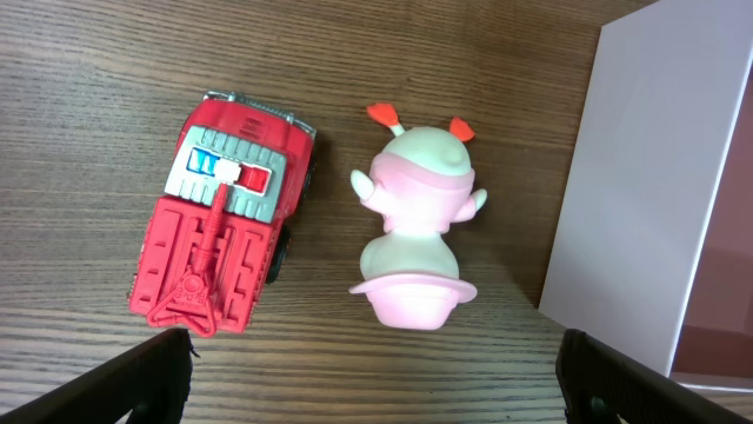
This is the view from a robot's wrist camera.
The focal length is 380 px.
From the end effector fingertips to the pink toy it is 104 mm.
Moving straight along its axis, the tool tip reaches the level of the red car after 57 mm.
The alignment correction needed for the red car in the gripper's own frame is 60 mm to the left and 0 mm up.
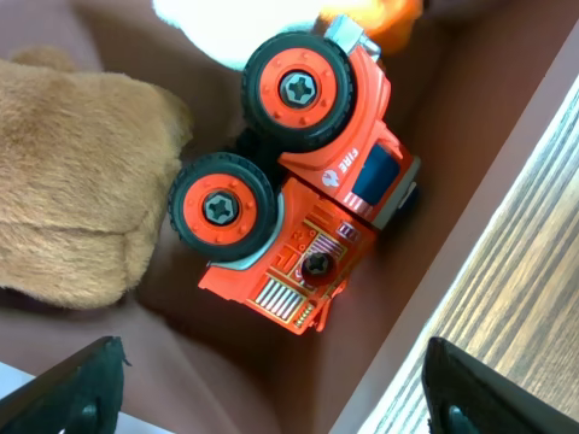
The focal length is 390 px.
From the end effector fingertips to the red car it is 48 mm.
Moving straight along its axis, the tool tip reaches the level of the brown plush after 28 mm.
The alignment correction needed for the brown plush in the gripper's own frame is 62 mm to the left and 44 mm up.
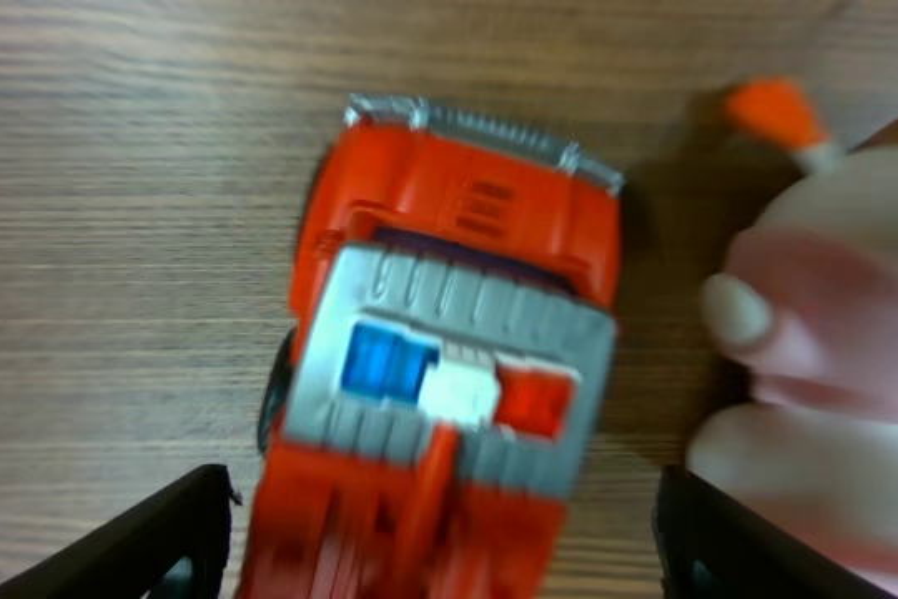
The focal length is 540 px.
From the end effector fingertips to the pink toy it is 82 mm.
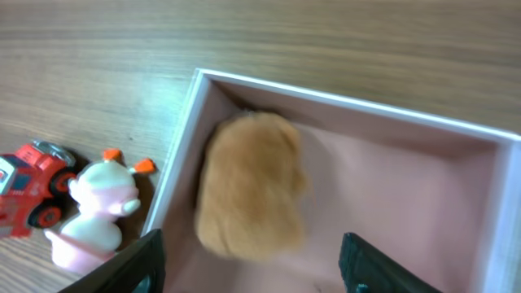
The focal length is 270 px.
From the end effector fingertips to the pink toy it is 209 mm.
